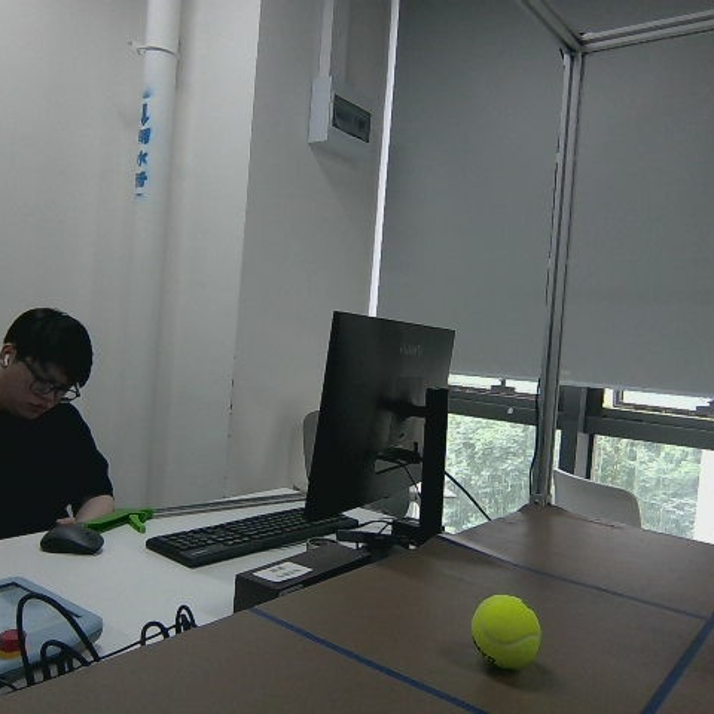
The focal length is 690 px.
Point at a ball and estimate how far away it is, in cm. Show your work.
Location: (506, 628)
Endpoints: (472, 632), (540, 632)
Size in pixels = 540 − 472 = 68 px
Real size ≈ 6.5 cm
Depth = focal length × real size / size in pixels = 690 × 6.5 / 68 = 66.0 cm
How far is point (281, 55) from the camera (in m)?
2.598
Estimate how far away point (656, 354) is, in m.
2.505
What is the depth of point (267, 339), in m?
2.569
